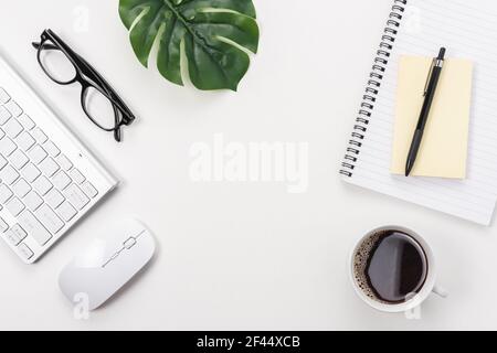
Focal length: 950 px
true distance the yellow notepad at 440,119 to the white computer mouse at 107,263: 38cm.
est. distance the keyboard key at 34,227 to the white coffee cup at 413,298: 41cm.
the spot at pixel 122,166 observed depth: 103cm.
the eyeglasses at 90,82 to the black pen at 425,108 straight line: 36cm.
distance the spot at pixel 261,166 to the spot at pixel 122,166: 15cm.
